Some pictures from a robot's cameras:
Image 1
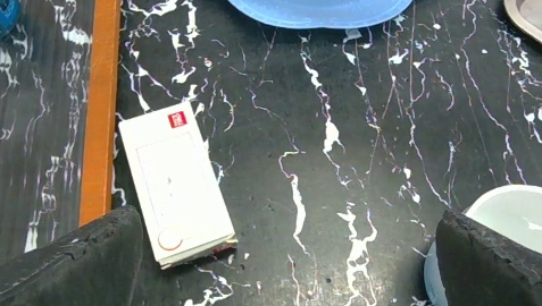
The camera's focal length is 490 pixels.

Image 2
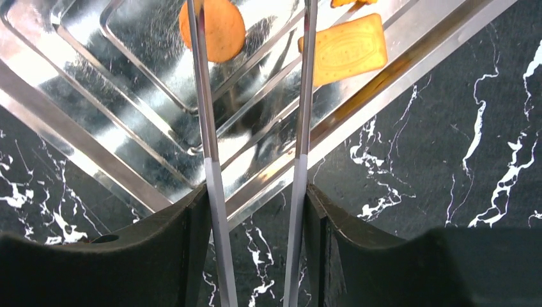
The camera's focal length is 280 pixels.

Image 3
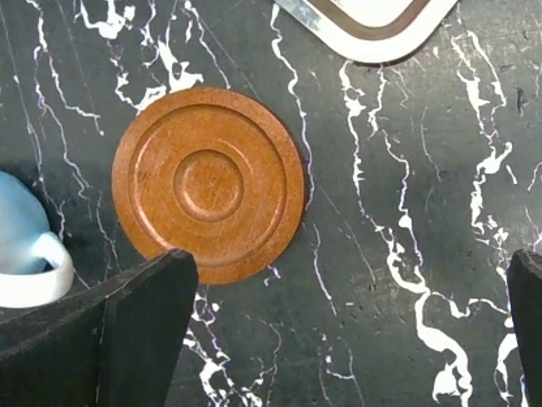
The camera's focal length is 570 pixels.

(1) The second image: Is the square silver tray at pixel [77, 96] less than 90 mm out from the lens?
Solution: No
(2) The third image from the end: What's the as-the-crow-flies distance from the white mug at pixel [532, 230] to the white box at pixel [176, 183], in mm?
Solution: 234
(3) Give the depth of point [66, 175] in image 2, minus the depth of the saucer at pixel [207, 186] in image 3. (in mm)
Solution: -108
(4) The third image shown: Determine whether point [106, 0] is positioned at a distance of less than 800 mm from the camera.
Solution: Yes
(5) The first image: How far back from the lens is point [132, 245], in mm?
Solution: 141
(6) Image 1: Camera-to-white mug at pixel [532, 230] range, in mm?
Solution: 289
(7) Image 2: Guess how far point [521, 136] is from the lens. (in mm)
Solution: 227
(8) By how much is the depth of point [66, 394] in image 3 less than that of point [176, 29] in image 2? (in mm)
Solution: 88
